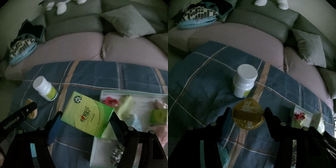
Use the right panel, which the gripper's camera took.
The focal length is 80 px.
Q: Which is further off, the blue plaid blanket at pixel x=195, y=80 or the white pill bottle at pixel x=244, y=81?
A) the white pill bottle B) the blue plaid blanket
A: B
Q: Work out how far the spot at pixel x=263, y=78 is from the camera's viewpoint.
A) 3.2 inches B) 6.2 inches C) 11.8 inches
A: C
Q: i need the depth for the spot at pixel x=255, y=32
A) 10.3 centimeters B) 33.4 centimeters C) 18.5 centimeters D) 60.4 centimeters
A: D
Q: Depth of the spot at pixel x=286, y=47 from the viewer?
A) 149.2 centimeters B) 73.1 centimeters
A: B
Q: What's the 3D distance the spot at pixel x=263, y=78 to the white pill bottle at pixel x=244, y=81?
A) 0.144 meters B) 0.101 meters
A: A
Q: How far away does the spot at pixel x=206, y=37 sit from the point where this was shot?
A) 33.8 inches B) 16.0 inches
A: B
